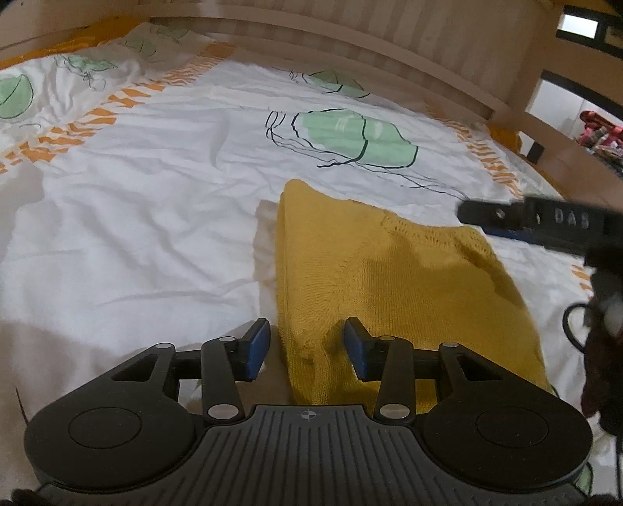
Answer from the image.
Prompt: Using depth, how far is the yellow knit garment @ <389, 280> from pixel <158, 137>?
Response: 0.305 metres

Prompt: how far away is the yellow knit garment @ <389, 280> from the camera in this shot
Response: 0.170 metres

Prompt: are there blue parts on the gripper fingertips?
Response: Yes, the fingertips have dark blue pads.

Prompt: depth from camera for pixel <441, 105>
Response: 1.060 metres

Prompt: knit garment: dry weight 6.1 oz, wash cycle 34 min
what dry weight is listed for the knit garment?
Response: 6.1 oz

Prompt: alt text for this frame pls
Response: A black gripper is poised in front of a folded mustard-yellow knit on patterned bedding.

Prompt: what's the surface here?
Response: It's a bed covered with white bedding that has a leaf print.

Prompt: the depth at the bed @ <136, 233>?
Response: 0.176 metres

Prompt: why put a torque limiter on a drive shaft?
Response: It slips or disengages under overload so the drivetrain doesn't get damaged.

